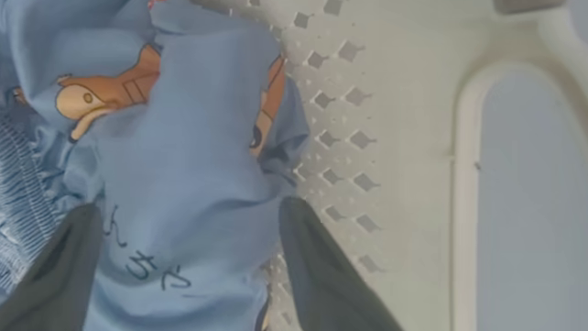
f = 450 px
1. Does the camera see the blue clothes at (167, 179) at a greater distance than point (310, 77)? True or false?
False
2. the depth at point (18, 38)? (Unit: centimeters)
I'd say 12.2 centimeters.
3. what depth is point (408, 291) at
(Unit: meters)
I'd say 0.132 meters.
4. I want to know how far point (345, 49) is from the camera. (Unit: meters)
I'd estimate 0.123 meters.
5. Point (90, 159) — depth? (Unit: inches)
Maybe 4.8 inches.
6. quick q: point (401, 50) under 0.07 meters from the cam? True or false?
False
